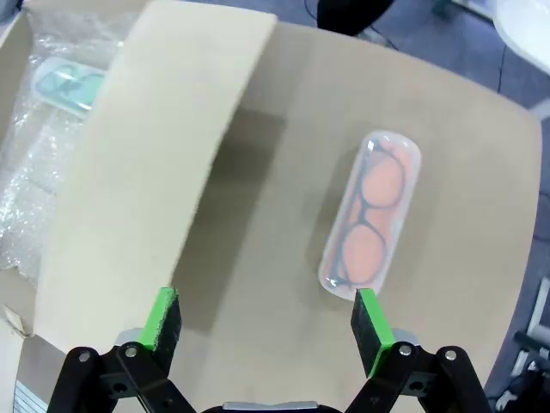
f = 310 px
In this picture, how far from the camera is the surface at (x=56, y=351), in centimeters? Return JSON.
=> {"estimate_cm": 32.7}
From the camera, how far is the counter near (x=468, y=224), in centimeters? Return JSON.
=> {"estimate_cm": 28.2}
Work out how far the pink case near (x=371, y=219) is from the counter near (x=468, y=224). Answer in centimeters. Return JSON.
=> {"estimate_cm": 10.9}
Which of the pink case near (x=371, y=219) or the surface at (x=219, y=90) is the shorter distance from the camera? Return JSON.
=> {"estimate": "surface at (x=219, y=90)"}
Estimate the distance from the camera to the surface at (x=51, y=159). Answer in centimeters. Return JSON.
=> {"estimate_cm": 32.7}
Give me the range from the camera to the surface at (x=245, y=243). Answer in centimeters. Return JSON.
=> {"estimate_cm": 30.3}
